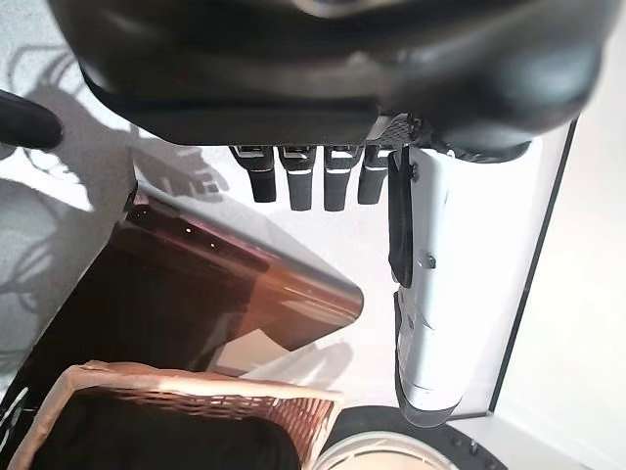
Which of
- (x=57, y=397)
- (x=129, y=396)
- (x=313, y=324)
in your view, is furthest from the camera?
(x=313, y=324)

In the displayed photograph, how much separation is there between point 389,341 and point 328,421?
717mm

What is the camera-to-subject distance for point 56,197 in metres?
0.432

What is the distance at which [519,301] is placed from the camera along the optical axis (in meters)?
1.301

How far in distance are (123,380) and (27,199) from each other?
364 mm

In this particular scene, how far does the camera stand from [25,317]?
42.7 centimetres

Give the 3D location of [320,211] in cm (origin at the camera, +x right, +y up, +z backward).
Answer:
(-0.4, 4.7, -75.7)

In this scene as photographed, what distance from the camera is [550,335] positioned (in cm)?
123.5

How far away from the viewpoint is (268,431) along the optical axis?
337 millimetres

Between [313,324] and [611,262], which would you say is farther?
[611,262]

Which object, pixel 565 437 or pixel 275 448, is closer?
pixel 275 448

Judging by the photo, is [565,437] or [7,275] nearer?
[7,275]

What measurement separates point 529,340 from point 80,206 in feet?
5.022

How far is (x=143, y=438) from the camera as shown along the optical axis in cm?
24.9

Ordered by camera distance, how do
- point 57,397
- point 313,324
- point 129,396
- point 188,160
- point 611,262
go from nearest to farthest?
point 57,397 → point 129,396 → point 313,324 → point 188,160 → point 611,262

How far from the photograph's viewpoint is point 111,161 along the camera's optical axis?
0.467 meters

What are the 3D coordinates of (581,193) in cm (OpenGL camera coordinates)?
(91.7, 13.3, -111.8)

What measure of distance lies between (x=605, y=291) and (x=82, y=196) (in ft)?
4.902

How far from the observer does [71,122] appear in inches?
17.06

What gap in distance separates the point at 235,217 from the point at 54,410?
449 millimetres

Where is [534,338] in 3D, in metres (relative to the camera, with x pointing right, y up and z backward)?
(0.856, -0.431, -1.277)

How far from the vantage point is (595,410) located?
115.6 cm

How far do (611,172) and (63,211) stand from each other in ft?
4.848
